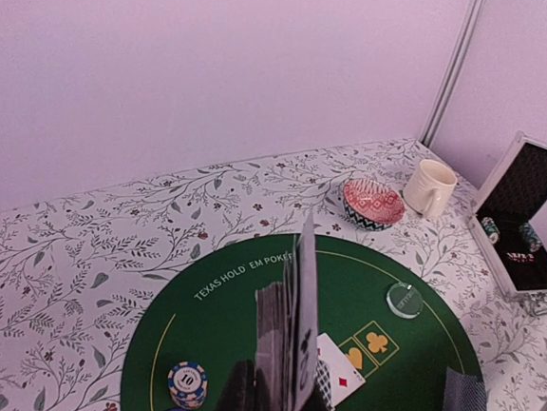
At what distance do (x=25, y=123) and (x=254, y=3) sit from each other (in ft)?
1.36

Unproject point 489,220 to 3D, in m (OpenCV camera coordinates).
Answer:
(0.460, 0.030, 0.585)

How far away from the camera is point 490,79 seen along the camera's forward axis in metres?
0.70

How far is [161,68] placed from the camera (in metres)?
0.46

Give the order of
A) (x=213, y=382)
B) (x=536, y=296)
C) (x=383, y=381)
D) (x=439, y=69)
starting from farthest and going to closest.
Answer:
(x=439, y=69)
(x=536, y=296)
(x=383, y=381)
(x=213, y=382)

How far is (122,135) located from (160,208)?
14.3 cm

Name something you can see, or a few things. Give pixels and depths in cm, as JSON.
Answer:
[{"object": "held playing cards", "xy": [296, 347], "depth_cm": 8.4}]

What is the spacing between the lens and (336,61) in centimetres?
61.2

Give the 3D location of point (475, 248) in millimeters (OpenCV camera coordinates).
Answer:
(415, 87, 574)

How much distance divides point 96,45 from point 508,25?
3.020ft

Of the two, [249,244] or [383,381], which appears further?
[249,244]

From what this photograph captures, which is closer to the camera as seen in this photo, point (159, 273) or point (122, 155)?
point (159, 273)

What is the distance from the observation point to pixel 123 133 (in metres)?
0.50

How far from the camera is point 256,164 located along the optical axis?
66.5 cm

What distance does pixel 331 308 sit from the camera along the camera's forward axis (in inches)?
16.85

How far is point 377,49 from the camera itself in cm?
63.8

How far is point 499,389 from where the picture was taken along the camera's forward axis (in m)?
0.34

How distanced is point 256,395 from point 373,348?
1.187ft
